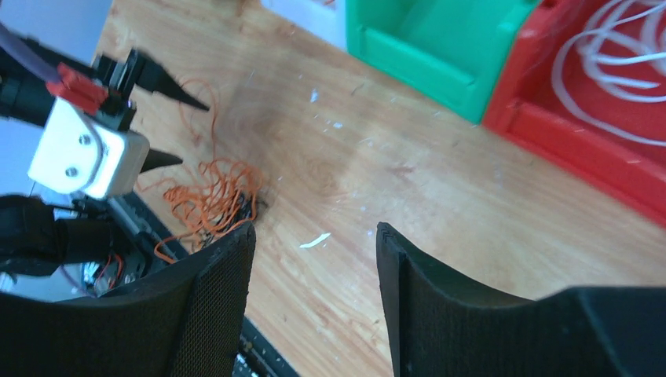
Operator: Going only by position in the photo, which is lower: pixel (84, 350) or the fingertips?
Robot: In the photo, pixel (84, 350) appears lower than the fingertips.
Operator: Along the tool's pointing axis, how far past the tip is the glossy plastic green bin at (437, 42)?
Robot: Approximately 17.5 cm.
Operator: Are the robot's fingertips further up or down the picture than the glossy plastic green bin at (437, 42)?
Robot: The robot's fingertips are further down in the picture.
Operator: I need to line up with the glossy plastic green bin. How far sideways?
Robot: Looks like 9.0 cm right.
